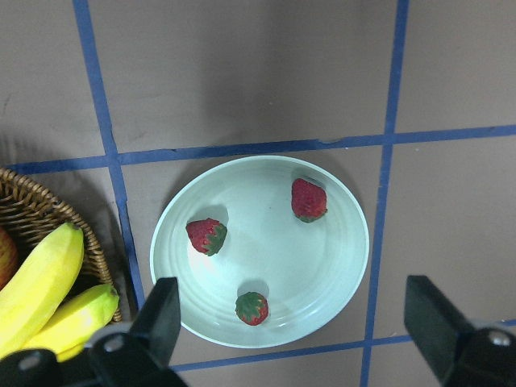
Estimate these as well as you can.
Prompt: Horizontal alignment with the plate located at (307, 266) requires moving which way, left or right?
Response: Right

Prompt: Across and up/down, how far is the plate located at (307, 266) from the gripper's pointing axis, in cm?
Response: 2.7 centimeters right / 7.9 centimeters down

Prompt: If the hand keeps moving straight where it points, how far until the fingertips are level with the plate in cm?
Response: ~20.5 centimeters

